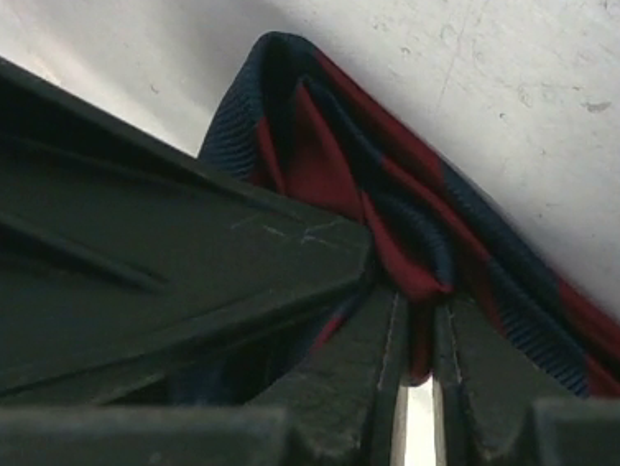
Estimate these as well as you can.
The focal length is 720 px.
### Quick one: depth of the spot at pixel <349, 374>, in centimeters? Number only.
9.1

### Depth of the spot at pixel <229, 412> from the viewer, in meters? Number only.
0.039

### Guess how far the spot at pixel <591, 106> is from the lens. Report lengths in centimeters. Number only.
9.5

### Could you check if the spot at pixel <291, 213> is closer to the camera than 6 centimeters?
Nope

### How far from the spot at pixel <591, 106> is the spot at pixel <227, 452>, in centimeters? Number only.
7.8

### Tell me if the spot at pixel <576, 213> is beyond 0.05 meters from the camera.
Yep

